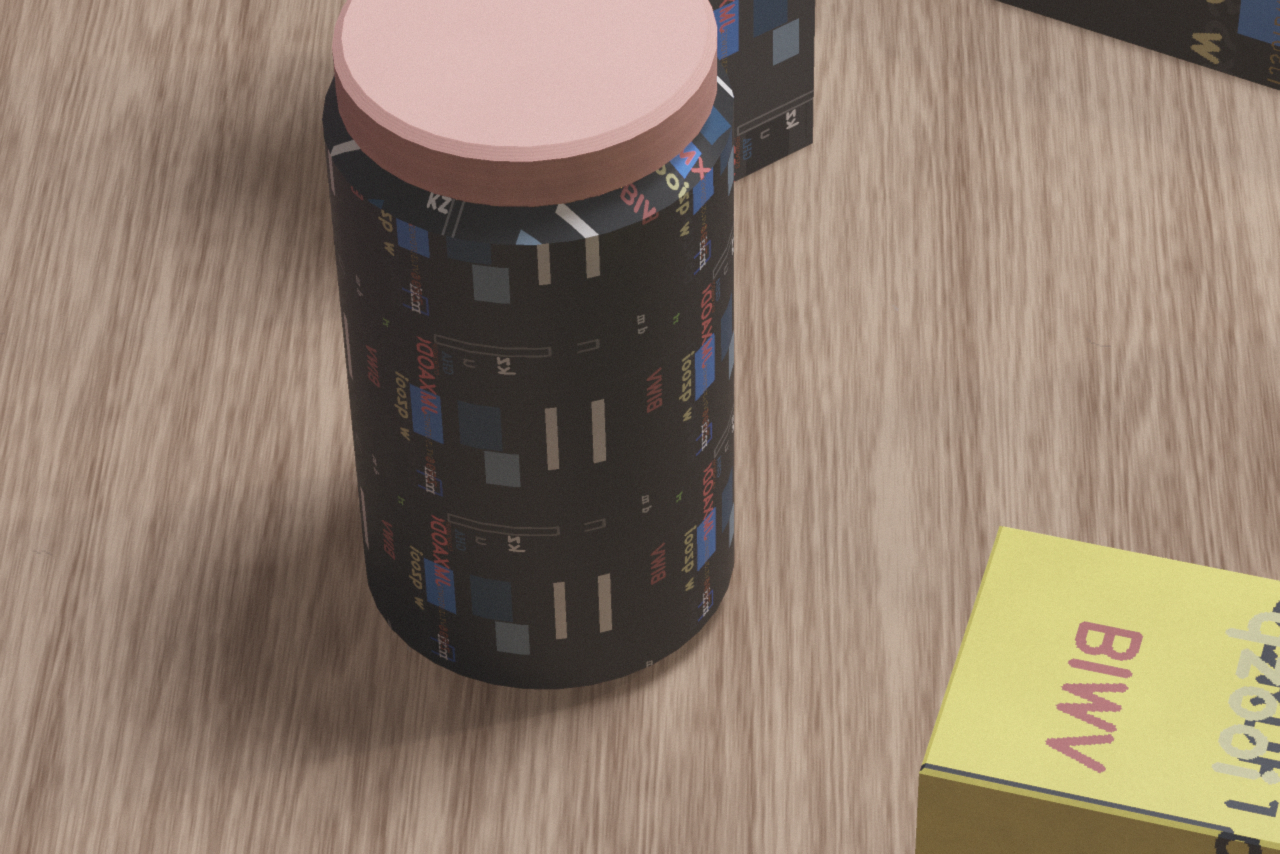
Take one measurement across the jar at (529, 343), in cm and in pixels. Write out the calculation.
True size ~ 7.9 cm
Edges: (344, 344), (733, 343)
Apparent size = sqrt((733 - 344)**2 + (344 - 343)**2) = 389 px
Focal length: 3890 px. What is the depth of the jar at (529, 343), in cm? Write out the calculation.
Distance = focal length * true size / apparent size = 3890 * 7.9 / 389 = 79.0 cm
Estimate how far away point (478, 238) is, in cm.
74.2
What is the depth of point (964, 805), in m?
0.692
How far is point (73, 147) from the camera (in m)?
0.970
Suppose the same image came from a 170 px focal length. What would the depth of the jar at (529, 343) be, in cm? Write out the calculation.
Distance = focal length * true size / apparent size = 170 * 7.9 / 389 = 3.5 cm
